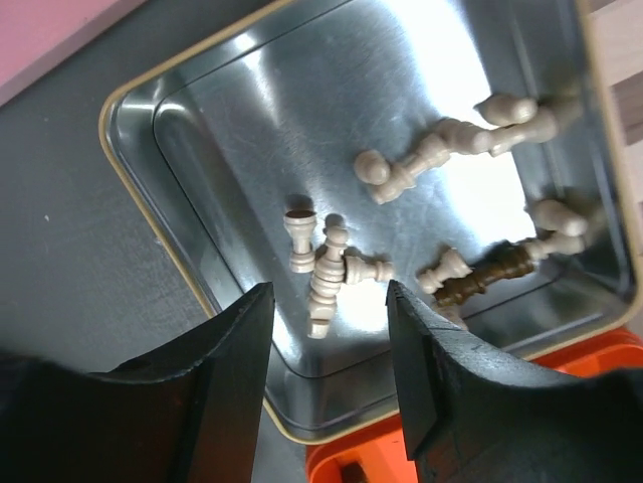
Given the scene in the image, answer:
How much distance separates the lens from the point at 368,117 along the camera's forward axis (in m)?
0.196

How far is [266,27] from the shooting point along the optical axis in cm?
17.7

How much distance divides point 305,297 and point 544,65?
164 mm

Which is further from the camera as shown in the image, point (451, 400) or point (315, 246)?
point (315, 246)

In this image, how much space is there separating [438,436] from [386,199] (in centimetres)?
13.5

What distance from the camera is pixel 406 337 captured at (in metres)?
0.107

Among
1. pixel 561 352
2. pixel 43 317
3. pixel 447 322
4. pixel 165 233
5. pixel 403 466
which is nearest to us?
pixel 447 322

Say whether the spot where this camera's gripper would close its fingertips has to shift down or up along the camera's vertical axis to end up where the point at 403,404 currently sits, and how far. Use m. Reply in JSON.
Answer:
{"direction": "down", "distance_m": 0.028}

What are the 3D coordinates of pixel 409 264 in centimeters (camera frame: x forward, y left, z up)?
(22.2, -4.7, -1.2)

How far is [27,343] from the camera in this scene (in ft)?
0.765

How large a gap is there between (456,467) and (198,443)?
4.7 centimetres

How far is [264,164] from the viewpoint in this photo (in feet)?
0.663

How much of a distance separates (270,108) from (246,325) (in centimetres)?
12.6

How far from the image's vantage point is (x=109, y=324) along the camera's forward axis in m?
0.231

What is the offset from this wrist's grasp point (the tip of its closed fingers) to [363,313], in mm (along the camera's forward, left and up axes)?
(82, -20, -23)

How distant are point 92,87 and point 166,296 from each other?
0.115 m

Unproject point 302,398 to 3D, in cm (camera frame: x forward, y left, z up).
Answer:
(21.8, 1.3, -8.7)

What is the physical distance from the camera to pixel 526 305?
22.2cm

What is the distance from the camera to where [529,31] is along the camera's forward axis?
6.84 inches

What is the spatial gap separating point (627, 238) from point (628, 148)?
48 mm

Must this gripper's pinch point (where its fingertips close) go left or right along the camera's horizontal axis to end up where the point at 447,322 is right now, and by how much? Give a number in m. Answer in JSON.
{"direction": "right", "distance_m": 0.031}

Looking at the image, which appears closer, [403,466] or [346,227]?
[346,227]

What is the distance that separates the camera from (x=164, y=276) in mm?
223

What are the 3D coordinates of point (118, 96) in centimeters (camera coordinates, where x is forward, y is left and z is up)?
(14.1, 7.6, 5.3)

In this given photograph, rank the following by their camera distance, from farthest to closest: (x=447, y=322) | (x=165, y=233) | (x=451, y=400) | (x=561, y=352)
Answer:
(x=561, y=352) > (x=165, y=233) > (x=447, y=322) > (x=451, y=400)

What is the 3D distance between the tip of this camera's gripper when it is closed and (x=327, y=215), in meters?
0.070

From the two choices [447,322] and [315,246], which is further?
[315,246]
